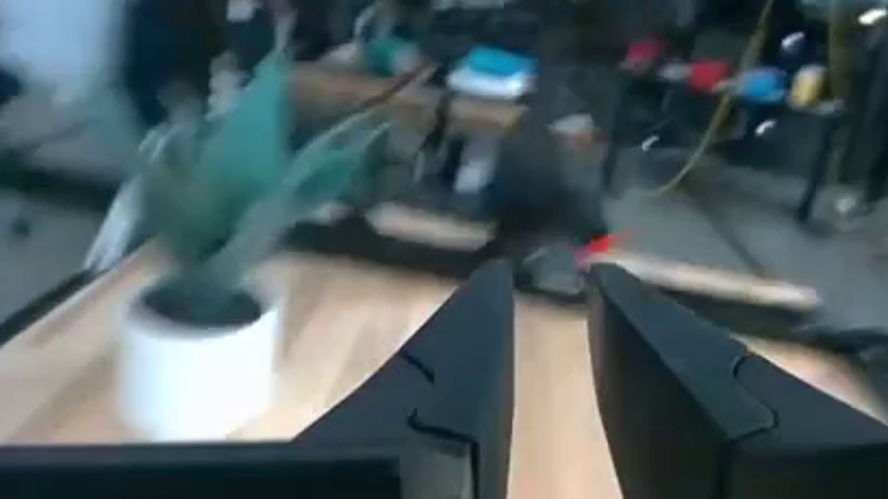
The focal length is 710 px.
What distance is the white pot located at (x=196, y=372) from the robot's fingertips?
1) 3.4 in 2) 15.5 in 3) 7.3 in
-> 2)
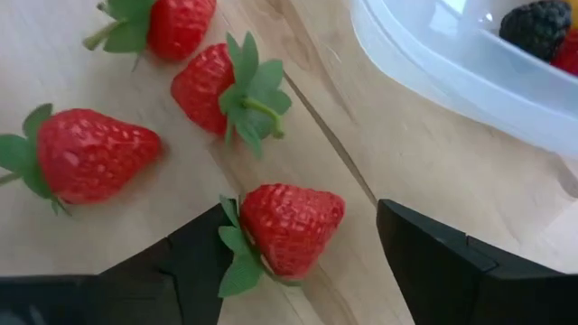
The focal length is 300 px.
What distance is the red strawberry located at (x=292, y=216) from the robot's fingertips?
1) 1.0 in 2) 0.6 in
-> 1)
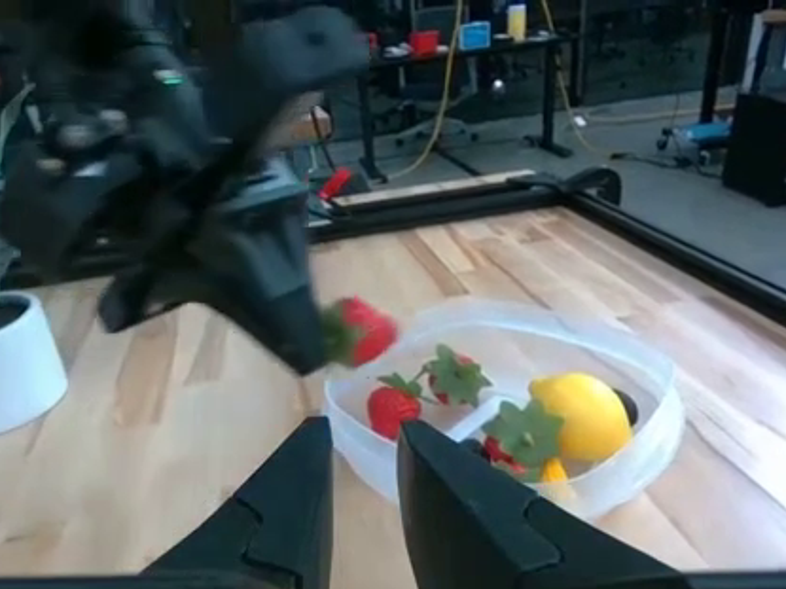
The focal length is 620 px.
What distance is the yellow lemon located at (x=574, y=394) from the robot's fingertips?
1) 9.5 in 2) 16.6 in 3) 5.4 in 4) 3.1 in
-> 1)
